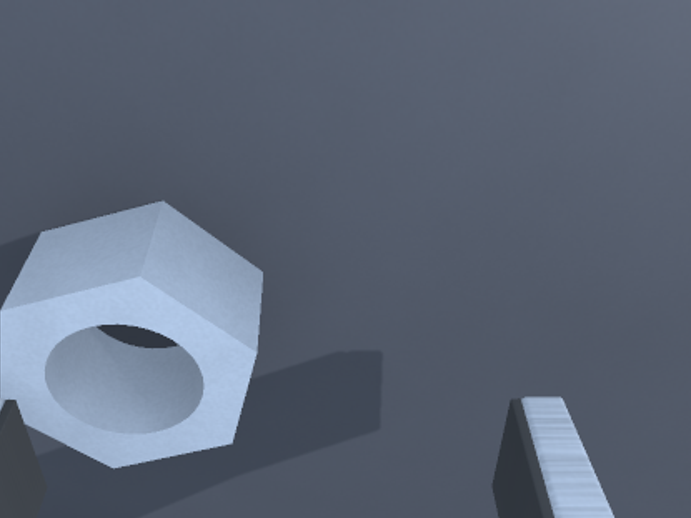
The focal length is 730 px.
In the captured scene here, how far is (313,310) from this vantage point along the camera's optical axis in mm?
136

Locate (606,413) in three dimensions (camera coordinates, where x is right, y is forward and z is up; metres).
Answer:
(0.055, 0.158, -0.033)

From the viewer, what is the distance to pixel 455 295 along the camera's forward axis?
13.6 cm

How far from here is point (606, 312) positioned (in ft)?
0.459

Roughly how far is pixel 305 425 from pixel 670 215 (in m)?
0.083

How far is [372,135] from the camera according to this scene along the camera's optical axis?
4.51 inches

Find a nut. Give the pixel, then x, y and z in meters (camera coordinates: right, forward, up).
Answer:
(112, 375), at (-0.042, 0.132, -0.021)

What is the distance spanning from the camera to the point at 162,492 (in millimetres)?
168

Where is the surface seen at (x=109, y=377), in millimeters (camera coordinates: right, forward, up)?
(-43, 132, -21)

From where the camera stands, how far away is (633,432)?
16.2 centimetres

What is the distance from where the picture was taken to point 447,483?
17.0 centimetres

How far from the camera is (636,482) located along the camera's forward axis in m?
0.173
